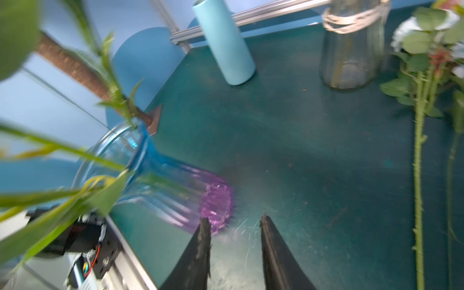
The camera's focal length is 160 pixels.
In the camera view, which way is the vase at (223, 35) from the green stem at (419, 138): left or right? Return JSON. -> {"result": "left"}
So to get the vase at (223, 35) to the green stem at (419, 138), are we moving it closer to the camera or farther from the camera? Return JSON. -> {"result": "closer"}
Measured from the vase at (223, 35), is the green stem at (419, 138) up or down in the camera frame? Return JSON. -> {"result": "down"}
